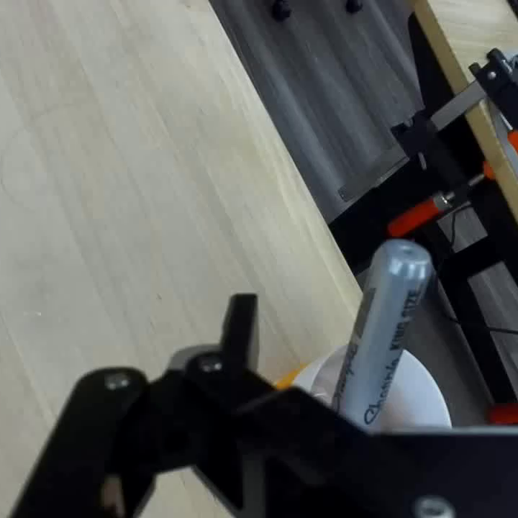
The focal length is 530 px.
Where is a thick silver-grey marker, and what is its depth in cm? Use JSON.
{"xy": [401, 274], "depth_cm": 17.8}
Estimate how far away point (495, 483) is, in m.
0.084
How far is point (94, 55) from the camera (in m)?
0.308
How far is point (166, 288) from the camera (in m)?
0.275
